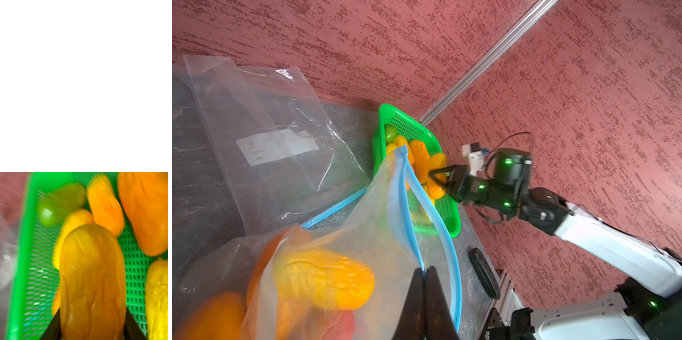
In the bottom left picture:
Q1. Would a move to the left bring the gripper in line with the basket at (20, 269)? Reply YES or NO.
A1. YES

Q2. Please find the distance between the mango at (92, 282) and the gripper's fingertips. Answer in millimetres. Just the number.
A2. 38

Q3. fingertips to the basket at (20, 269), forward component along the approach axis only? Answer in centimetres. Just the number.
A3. 8.0

